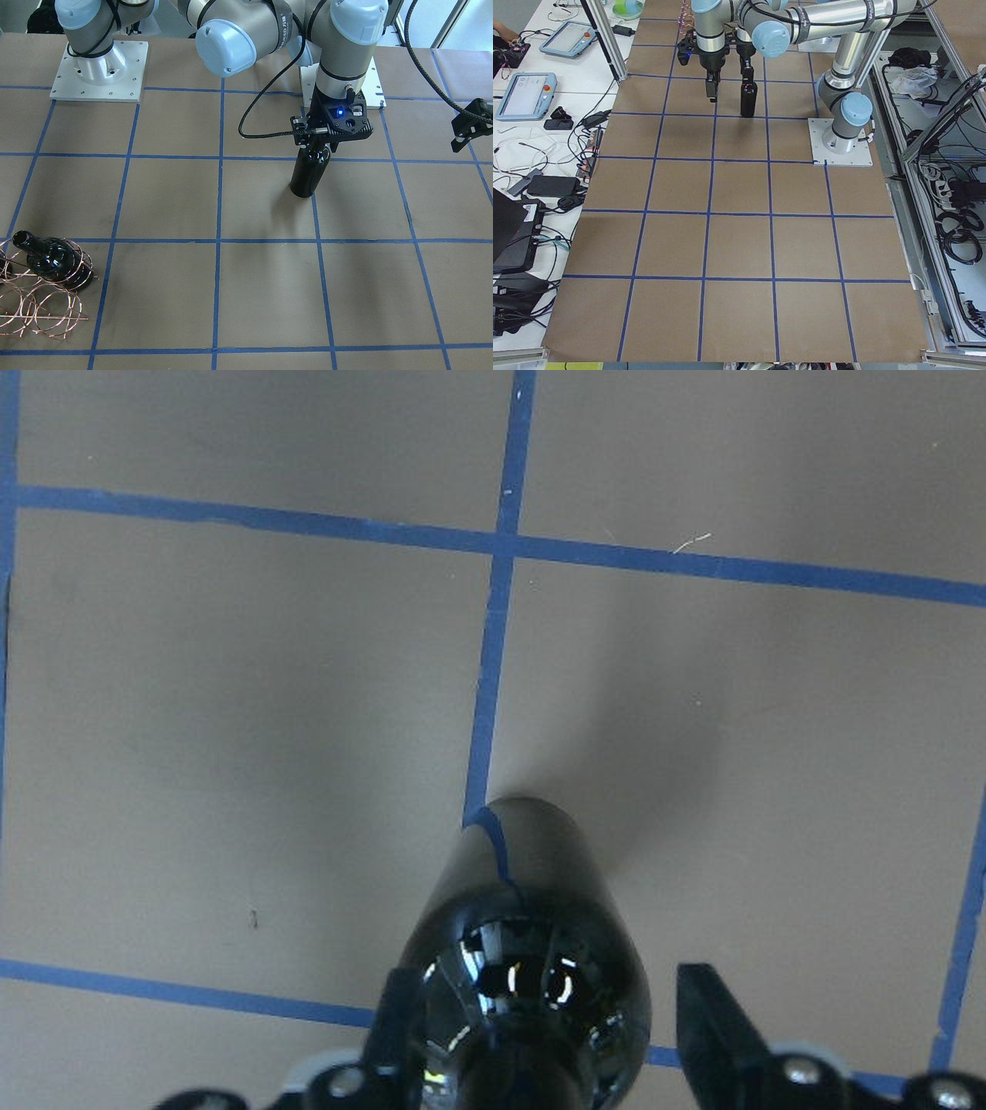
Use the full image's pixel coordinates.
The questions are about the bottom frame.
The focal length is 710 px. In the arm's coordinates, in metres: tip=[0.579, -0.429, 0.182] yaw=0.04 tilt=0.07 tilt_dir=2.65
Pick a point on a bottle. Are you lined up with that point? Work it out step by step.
Bottle: at (519, 940)
Spot straight below the gripper: (549, 960)
Error right in the image ~ -0.008 m
Error up in the image ~ 0.004 m
Image right, in the arm's axes = (cos(yaw), sin(yaw)) = (cos(0.04), sin(0.04)) = (0.999, 0.040)
Image up, in the arm's axes = (-sin(yaw), cos(yaw)) = (-0.040, 0.999)
Move = error right * image right + error up * image up = -0.008 * (0.999, 0.040) + 0.004 * (-0.040, 0.999) = (-0.008, 0.004) m
Goal = tip + move = (0.579, -0.429) + (-0.008, 0.004) = (0.571, -0.425) m
Distance to move = sqrt((-0.008)**2 + 0.004**2) = 0.009 m
Lined up (within 0.02 m)? 0.009 < 0.02, so yes
